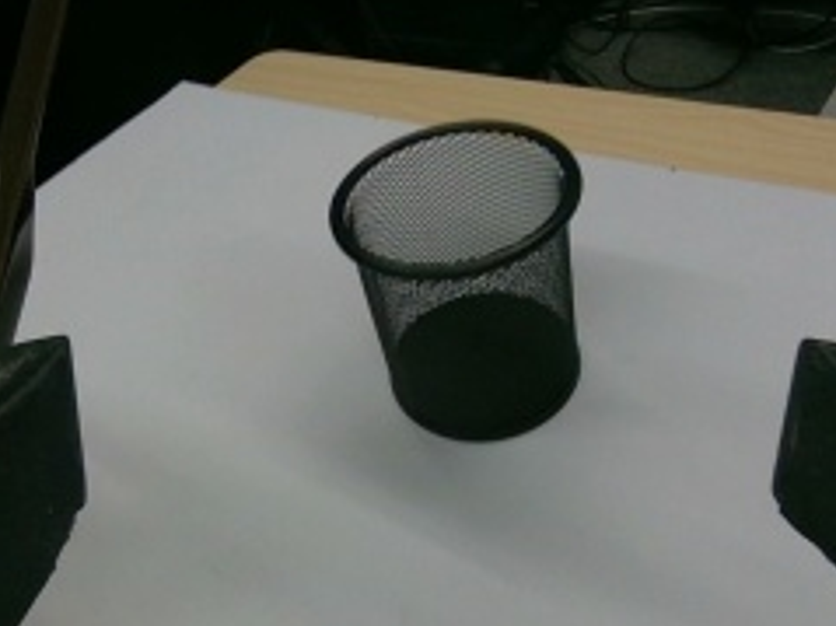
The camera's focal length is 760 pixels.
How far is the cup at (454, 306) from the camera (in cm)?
30.5
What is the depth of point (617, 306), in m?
0.344
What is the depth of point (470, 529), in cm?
28.4
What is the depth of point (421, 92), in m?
0.561
